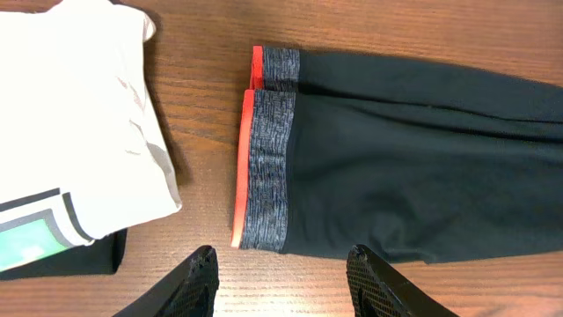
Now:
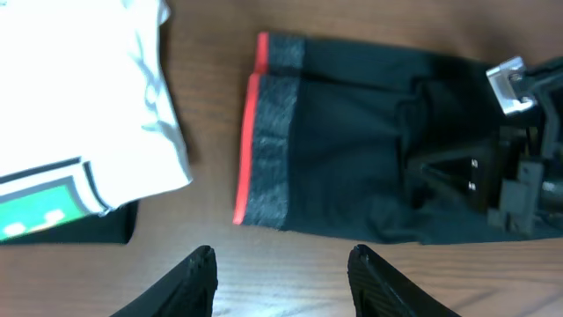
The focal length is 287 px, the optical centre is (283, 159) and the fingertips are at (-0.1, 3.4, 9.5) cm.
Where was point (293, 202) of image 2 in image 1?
[293, 224]
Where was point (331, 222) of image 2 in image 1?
[332, 243]
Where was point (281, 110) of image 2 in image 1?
[279, 126]
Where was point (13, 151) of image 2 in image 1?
out of view
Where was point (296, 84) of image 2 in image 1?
[293, 99]
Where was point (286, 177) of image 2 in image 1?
[285, 196]
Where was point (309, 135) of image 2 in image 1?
[308, 151]
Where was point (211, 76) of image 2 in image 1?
[202, 91]
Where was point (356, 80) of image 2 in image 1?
[356, 92]
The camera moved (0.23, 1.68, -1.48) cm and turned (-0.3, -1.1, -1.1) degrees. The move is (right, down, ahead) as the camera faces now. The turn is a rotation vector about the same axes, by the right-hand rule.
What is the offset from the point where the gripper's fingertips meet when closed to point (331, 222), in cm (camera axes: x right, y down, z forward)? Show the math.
Match in image 1: (332, 243)
Lens distortion: small
Without the rotation = (332, 243) rotated by (0.3, 1.1, 1.1) degrees = (336, 243)
Disparity in y = 243 - 222 = 21 px
Pixels from centre = 243 - 159 = 84 px
Depth = (focal length * move down - pixels from centre * move ahead) / disparity = (287 * 1.68 - 84 * (-1.48)) / 21 = (482.16 - (-124.32)) / 21 = 606.48 / 21 = 28.9 cm
Right of the camera = (x - centre x) * depth / focal length = (331 - 283) * 28.9 / 287 = 4.8 cm
Down from the camera = (y - centre y) * depth / focal length = (222 - 159) * 28.9 / 287 = 6.3 cm
Offset = (right, down, depth) - fingertips = (4.8, 6.3, 28.9) - (-0.1, 3.4, 9.5) = (4.9, 2.9, 19.4) cm
Would the fingertips close on that exact spot? no
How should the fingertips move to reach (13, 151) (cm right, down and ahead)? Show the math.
Match in image 1: out of view, so can't triangulate
Depth: about 20.5 cm
Right of the camera: about -19.6 cm
Down from the camera: about -0.6 cm
Offset = (right, down, depth) - fingertips = (-19.6, -0.6, 20.5) - (-0.1, 3.4, 9.5) = (-19.5, -4.0, 11.0) cm
Would the fingertips close on that exact spot? no
